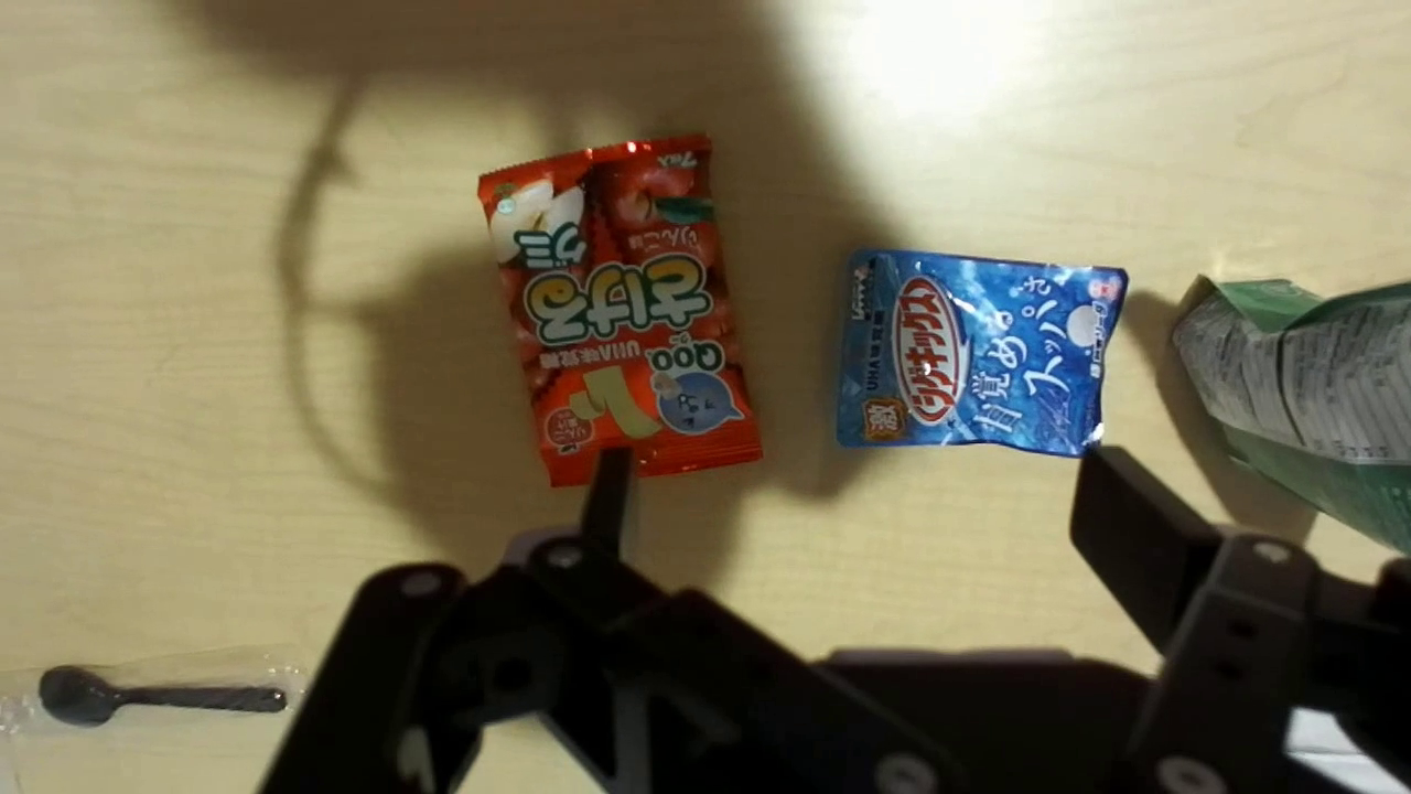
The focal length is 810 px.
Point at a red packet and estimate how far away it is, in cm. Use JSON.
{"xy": [618, 314], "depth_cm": 34.5}
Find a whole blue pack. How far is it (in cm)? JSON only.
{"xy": [980, 354], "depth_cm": 35.4}
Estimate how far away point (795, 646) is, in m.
0.408
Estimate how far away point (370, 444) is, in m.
0.390
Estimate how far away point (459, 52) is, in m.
0.337
